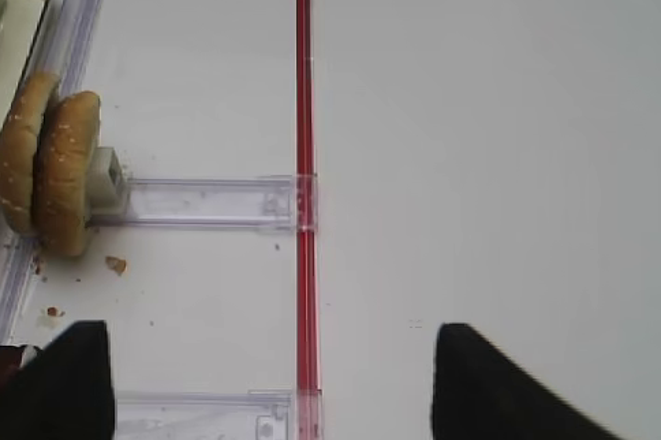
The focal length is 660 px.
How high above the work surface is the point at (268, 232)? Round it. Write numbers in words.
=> Zero inches
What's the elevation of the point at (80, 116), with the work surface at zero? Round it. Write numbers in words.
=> Three inches
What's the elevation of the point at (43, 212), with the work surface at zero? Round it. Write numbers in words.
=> Two inches
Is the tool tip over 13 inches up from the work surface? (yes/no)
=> No
